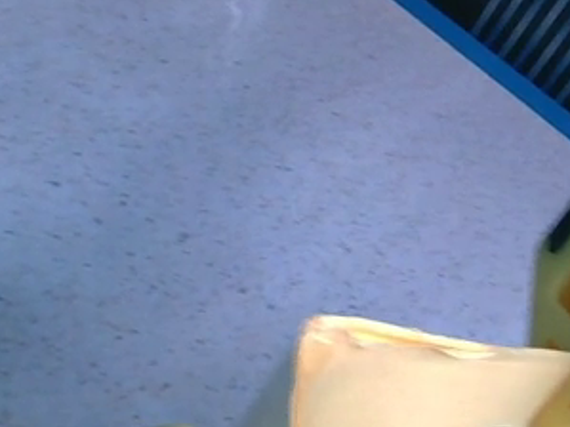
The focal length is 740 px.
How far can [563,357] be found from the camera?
14.3 centimetres

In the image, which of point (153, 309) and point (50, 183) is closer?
point (153, 309)

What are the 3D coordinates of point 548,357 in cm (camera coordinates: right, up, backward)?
(5.1, -2.8, -14.1)

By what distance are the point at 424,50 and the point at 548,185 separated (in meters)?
0.17

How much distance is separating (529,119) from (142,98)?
0.36m

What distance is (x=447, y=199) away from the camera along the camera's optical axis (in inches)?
20.92

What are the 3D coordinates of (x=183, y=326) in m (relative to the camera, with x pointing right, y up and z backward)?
(-0.050, -0.056, -0.376)

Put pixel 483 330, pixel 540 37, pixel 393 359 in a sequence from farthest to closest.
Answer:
pixel 540 37, pixel 483 330, pixel 393 359

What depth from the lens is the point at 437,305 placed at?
1.482 ft

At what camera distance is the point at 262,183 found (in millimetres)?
469

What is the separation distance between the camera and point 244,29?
0.58m

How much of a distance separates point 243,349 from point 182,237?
75 mm

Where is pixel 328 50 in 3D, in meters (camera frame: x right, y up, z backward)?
(0.037, 0.134, -0.608)

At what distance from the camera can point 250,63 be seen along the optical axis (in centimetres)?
55.3

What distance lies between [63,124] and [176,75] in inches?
3.91

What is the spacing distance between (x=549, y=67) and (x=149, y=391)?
54.1cm

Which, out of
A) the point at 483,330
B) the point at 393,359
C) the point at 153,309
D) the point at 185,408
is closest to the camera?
the point at 393,359

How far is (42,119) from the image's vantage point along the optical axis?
43.6cm

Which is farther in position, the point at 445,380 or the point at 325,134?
the point at 325,134

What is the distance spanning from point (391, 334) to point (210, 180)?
347 millimetres

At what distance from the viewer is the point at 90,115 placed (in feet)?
1.49

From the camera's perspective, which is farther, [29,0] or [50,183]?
[29,0]

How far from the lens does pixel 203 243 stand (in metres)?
0.42
